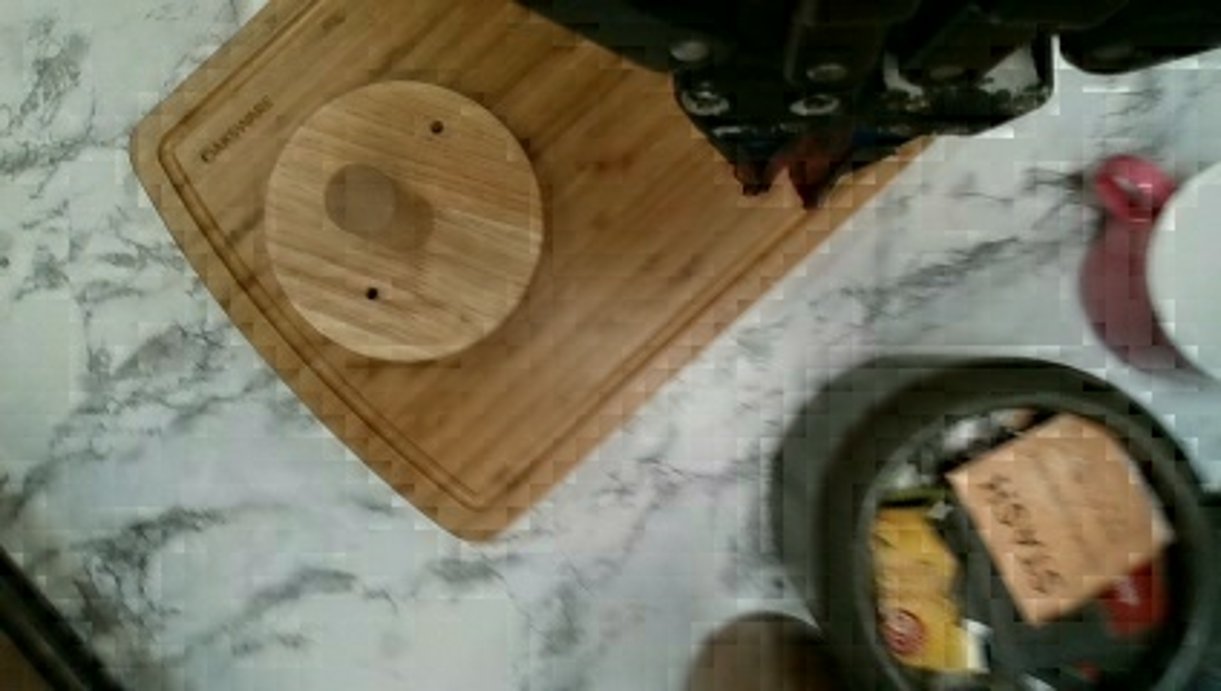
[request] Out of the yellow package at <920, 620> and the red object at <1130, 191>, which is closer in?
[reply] the yellow package
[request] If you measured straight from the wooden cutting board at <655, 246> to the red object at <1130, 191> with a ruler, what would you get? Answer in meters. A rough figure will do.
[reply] 0.25 metres
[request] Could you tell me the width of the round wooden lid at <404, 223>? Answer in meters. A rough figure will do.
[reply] 0.14 metres
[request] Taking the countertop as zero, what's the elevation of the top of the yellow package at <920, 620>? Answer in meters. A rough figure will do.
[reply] 0.13 metres
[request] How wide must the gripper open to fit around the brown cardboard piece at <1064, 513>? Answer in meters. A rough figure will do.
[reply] 0.07 metres
